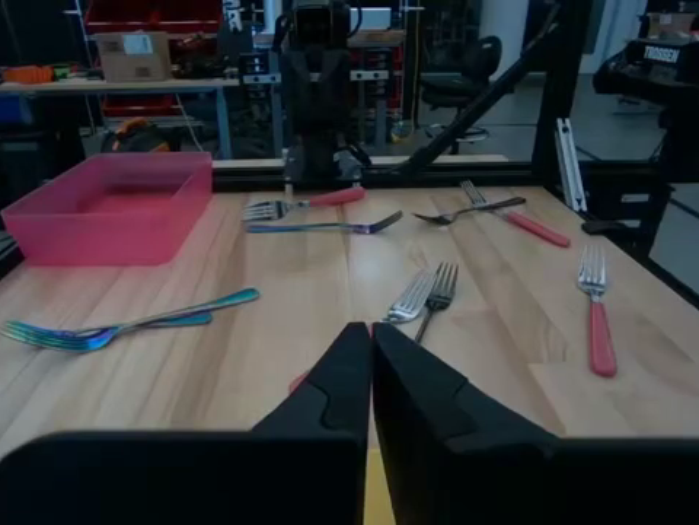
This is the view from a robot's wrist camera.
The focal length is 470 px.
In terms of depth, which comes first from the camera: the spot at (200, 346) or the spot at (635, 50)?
spot at (200, 346)
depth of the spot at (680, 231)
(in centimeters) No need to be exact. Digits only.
266
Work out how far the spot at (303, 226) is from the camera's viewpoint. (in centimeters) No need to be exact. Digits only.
63
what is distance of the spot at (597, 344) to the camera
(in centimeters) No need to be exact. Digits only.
40
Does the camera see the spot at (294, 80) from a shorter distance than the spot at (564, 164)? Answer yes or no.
Yes
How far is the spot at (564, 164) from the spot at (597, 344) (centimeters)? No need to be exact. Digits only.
40
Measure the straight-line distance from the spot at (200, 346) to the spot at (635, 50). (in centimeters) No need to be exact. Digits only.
88
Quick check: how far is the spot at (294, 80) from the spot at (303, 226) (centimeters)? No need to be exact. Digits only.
18
